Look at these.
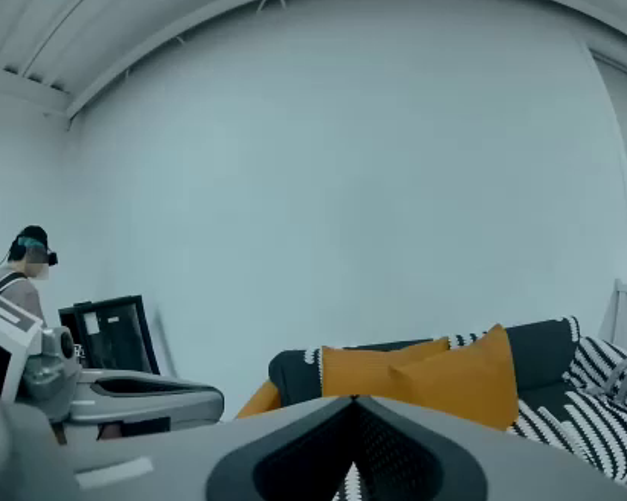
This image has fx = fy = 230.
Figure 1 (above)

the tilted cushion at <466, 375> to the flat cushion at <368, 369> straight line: 352 mm
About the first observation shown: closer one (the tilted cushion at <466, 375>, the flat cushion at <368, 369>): the tilted cushion
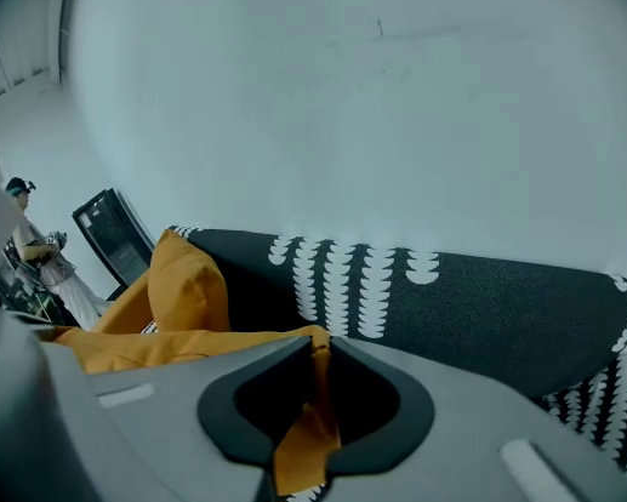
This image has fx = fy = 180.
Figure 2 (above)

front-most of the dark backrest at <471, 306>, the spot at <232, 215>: the dark backrest at <471, 306>
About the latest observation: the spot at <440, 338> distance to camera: 230 mm
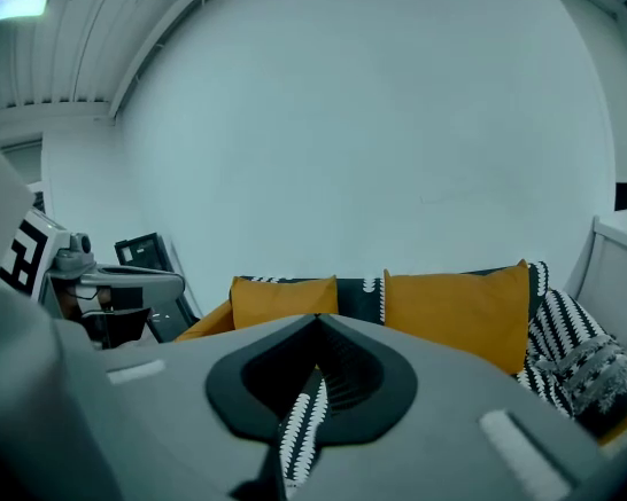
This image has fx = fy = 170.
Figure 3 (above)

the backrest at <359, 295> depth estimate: 662 mm
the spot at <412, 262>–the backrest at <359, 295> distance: 243 mm
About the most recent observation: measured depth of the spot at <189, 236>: 1112 mm
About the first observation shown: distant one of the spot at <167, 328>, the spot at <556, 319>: the spot at <167, 328>
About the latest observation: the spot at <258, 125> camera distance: 638 mm
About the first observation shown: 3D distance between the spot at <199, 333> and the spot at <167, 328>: 260 mm
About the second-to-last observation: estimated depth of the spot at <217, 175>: 394 mm
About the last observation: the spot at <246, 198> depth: 798 mm
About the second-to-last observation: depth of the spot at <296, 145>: 262 mm
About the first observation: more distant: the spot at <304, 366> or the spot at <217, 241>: the spot at <217, 241>
